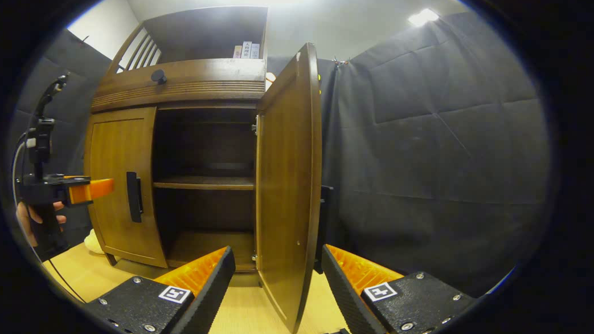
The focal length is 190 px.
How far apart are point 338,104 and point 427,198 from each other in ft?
2.906

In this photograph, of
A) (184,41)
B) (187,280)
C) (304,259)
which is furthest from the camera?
(184,41)

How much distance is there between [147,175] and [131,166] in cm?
5.8

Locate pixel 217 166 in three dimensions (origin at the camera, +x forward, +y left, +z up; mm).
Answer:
(709, 330, 1)

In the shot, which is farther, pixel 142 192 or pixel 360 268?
pixel 142 192

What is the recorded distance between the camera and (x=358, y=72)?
98.9cm

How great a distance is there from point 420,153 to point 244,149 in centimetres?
72.2

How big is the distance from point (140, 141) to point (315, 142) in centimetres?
43.3

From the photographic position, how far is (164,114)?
39.3 cm

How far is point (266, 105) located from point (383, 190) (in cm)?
65.4

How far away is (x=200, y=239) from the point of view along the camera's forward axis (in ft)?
1.964

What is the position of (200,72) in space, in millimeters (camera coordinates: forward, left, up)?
(369, 243, 285)

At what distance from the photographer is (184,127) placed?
0.658 m

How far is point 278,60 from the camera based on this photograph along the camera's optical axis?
1.218 m

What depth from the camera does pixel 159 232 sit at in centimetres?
34.7

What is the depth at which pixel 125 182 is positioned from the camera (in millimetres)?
310

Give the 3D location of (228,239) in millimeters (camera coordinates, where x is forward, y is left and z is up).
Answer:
(639, 267, -327)

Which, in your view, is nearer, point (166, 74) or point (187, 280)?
point (187, 280)

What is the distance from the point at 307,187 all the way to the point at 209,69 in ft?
1.450

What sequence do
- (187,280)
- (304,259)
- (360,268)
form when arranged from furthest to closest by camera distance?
(304,259) → (360,268) → (187,280)

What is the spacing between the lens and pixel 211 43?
0.648 meters

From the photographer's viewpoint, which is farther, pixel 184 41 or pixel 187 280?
pixel 184 41

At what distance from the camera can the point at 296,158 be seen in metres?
0.197
